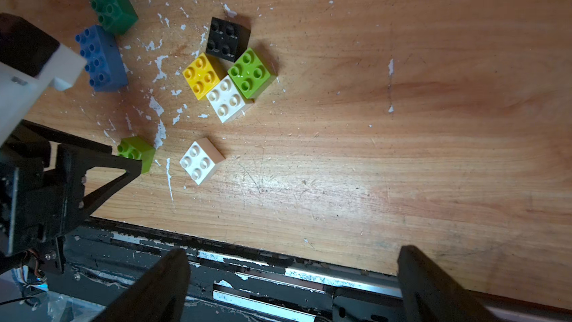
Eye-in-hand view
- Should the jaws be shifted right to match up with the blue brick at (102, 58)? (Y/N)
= N
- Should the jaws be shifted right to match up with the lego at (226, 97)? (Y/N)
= N
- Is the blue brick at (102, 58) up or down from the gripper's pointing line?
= up
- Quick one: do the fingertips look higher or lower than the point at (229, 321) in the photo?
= higher
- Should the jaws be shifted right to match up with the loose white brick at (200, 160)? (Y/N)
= N
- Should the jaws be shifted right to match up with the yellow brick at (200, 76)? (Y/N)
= N
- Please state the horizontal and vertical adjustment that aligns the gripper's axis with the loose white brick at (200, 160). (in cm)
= 10.0 left and 4.8 down
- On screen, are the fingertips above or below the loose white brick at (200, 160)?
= below
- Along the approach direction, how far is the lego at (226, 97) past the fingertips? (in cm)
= 14.8
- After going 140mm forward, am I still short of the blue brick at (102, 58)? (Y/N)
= Y
